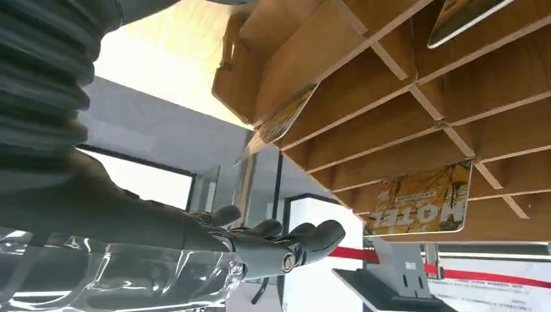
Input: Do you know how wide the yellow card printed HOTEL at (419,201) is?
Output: Looks like 5.1 centimeters.
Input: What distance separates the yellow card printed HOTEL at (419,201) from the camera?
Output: Close to 14.6 centimeters.
